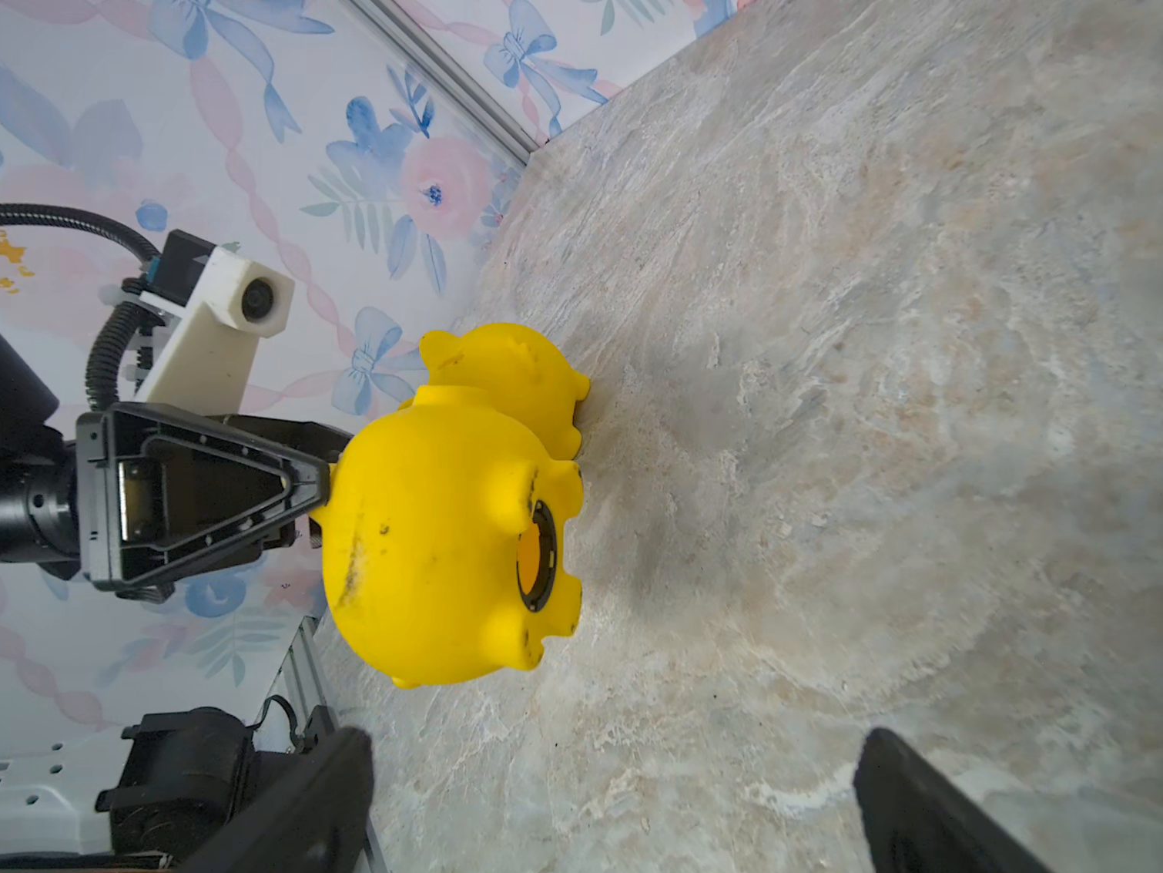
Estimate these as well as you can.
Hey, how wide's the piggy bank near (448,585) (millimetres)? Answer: 101
